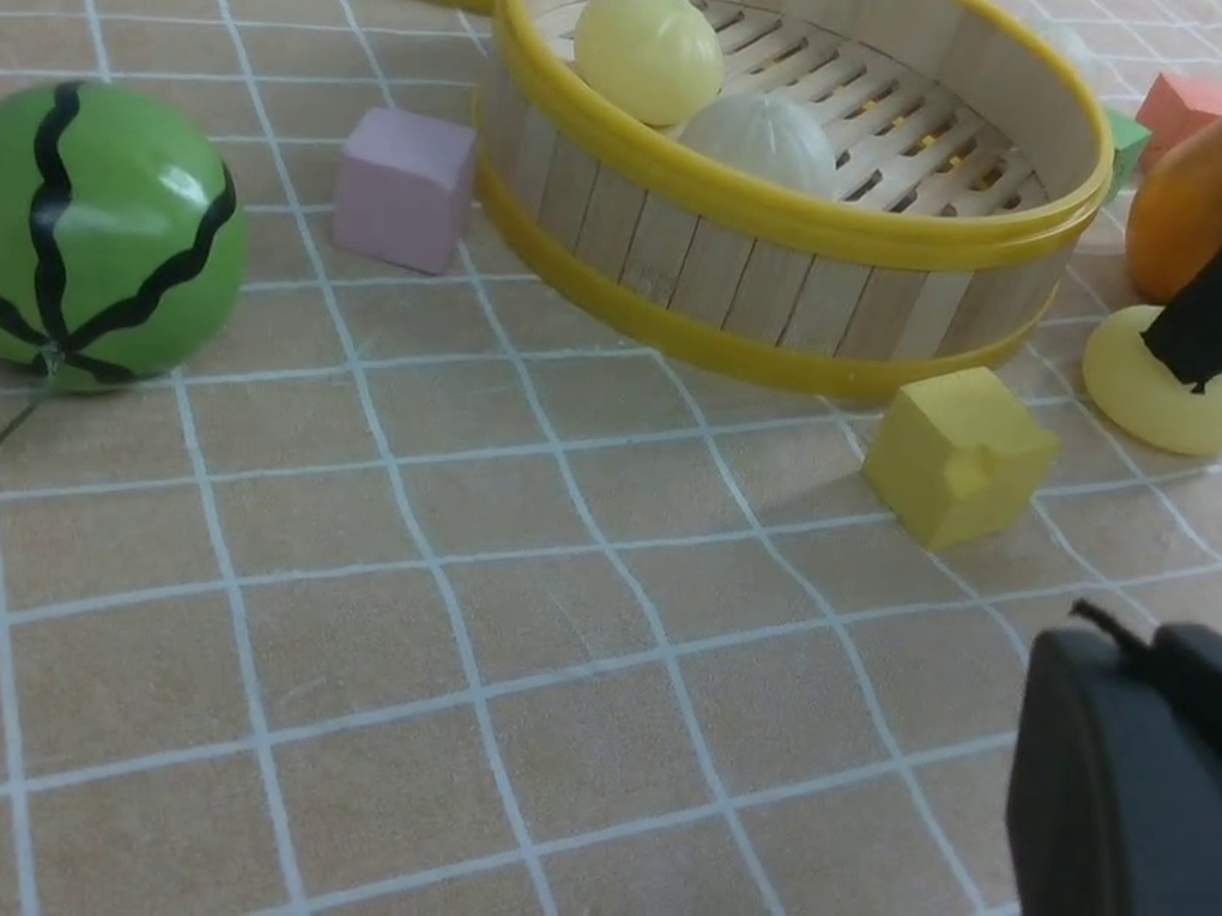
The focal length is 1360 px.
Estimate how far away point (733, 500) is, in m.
0.388
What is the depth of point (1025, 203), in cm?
48.8
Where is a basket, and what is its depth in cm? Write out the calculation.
Position in the image: (863, 292)
Opposite edges: (492, 57), (1072, 251)
Span in the image = sqrt((1072 - 492)^2 + (251 - 57)^2) = 612 px
Actual span ≈ 19.7 cm
Distance from the camera = focal length * actual span / span in the image = 1360 * 19.7 / 612 = 43.8 cm
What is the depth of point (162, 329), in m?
0.334
